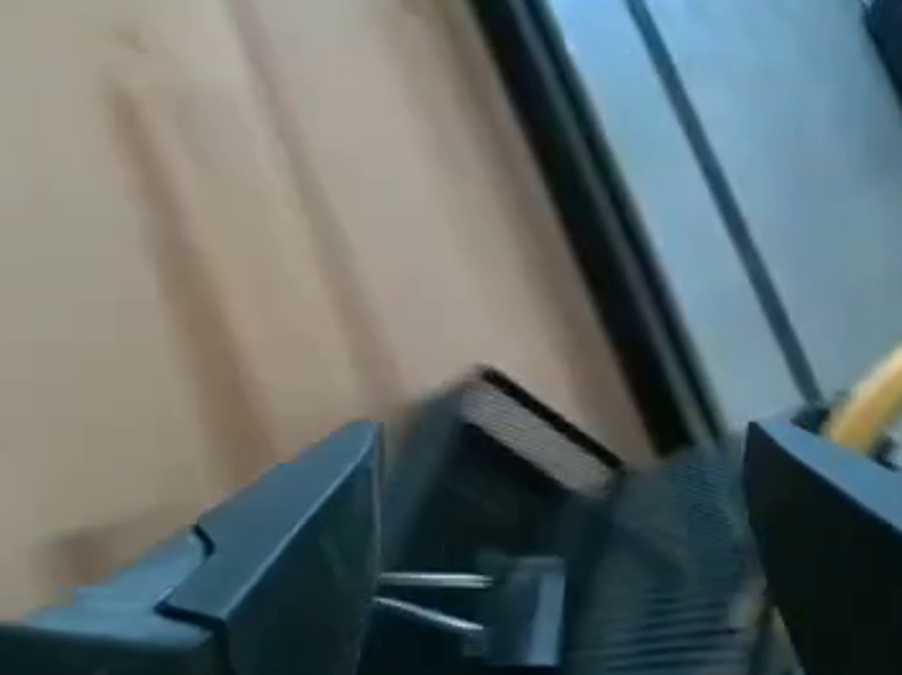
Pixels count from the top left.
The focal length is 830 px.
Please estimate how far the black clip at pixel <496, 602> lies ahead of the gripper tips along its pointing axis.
2.9 inches
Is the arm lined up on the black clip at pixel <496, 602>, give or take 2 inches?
no
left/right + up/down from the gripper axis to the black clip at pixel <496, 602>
left 0.4 inches / down 3.4 inches
